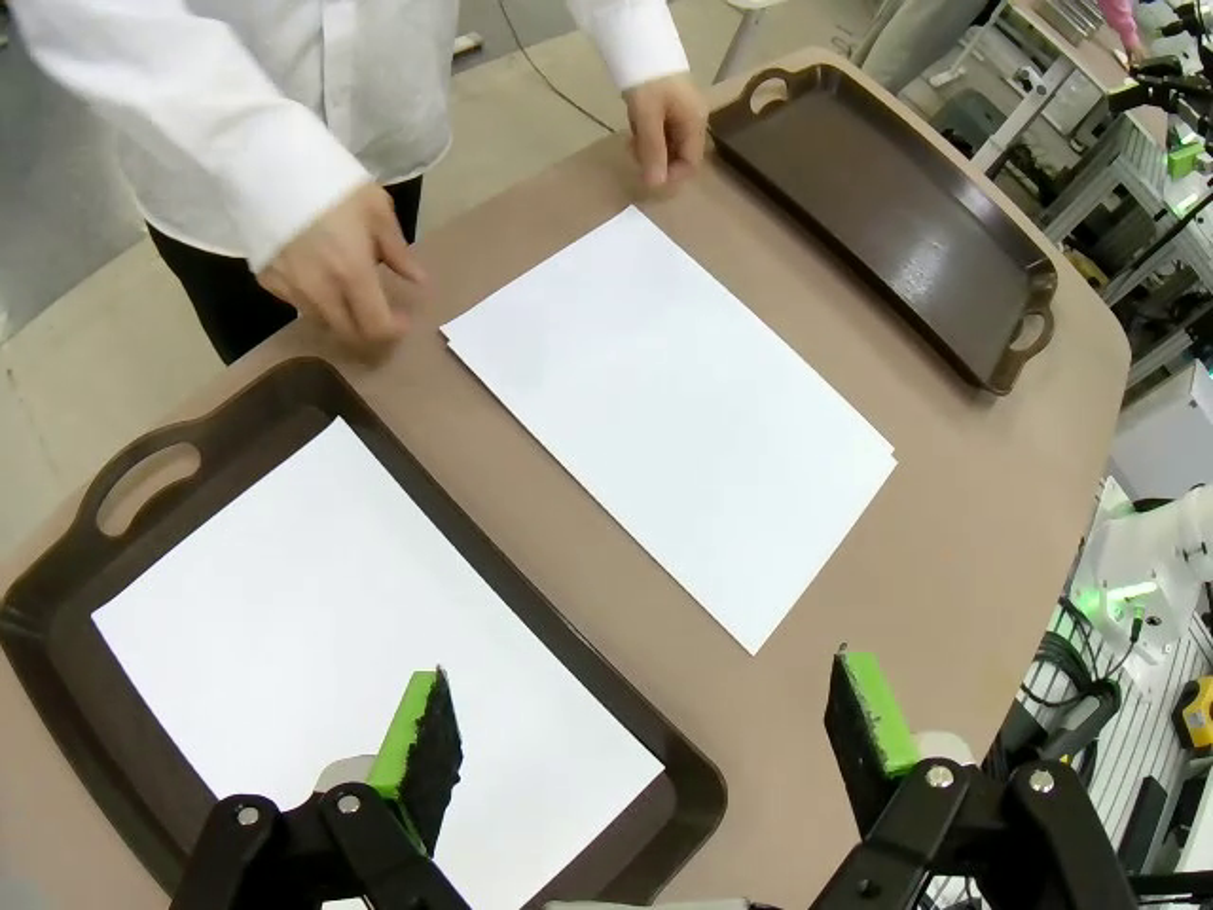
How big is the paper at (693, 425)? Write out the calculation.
Real size ≈ 30.7 cm
Endpoints: (533, 269), (828, 556)
Size in pixels = sqrt((828 - 533)^2 + (556 - 269)^2) = 412 px
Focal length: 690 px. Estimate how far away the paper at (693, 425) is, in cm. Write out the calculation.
Distance = focal length * real size / size in pixels = 690 * 30.7 / 412 = 51.4 cm
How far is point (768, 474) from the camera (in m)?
0.492
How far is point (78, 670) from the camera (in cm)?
31.7
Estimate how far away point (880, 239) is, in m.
0.628
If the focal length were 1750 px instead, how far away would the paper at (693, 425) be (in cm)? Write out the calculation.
Distance = focal length * real size / size in pixels = 1750 * 30.7 / 412 = 130.4 cm
